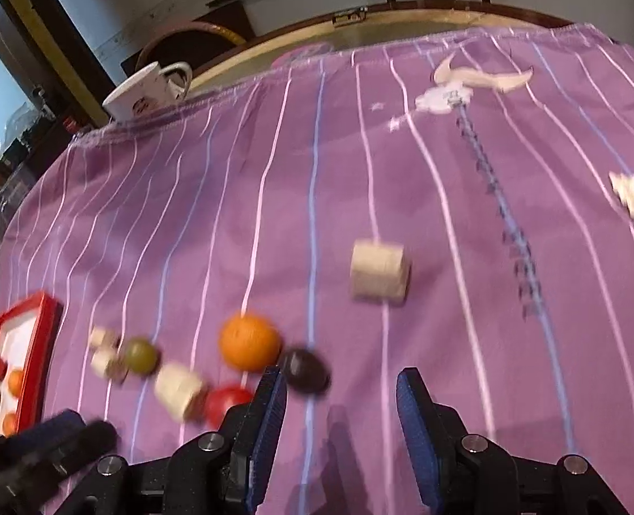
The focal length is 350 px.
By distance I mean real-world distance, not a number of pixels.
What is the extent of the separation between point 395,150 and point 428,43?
0.241 metres

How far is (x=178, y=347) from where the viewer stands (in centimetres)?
22.1

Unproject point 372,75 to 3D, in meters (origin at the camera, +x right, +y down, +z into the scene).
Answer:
(0.060, -0.208, 0.354)

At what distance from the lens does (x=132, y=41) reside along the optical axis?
1.396 metres

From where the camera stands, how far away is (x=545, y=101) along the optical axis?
0.248 meters

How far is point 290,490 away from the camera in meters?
0.143

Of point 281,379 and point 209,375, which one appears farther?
point 209,375

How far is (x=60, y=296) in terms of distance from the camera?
0.318 meters

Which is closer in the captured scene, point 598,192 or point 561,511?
point 561,511

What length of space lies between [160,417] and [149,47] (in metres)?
1.856

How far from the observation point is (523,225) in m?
0.180

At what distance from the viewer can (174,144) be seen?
42.6 centimetres

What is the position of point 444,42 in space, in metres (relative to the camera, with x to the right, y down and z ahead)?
(0.155, -0.277, 0.360)

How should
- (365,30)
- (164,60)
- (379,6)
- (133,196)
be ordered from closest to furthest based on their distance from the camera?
(133,196) < (365,30) < (379,6) < (164,60)

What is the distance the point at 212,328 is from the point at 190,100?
1.213 ft

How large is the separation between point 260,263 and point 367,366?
0.346 ft

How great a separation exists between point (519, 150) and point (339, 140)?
0.150 m

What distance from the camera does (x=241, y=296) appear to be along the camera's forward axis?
0.224 meters

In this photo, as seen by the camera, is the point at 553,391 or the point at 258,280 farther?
the point at 258,280

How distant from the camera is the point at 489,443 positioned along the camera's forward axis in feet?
0.228

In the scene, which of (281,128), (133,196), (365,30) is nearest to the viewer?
(281,128)

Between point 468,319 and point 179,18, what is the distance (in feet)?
5.936

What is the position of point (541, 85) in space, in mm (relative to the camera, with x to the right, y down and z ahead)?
(215, -175, 259)
